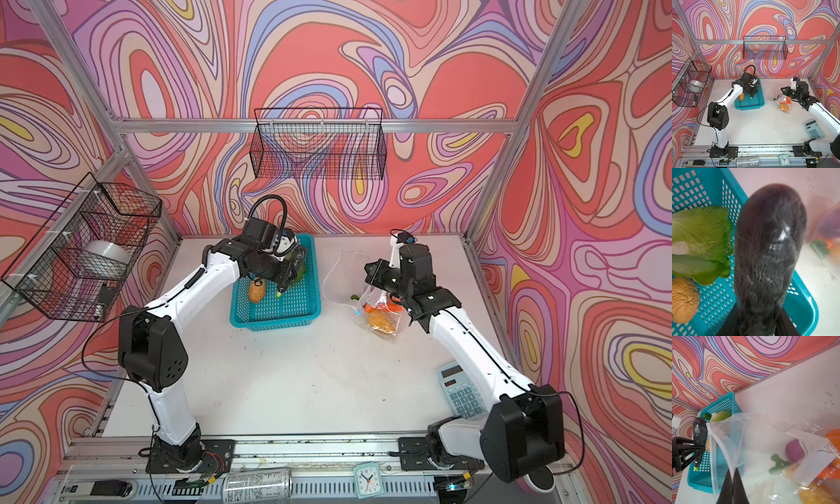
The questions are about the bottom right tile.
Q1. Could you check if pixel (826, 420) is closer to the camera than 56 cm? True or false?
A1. True

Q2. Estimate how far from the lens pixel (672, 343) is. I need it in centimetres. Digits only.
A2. 33.2

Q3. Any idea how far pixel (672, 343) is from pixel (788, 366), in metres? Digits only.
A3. 0.514

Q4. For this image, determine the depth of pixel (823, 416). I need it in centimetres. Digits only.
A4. 31.4

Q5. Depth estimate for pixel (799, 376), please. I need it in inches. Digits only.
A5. 15.6

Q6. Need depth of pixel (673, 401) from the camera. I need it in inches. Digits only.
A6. 24.1

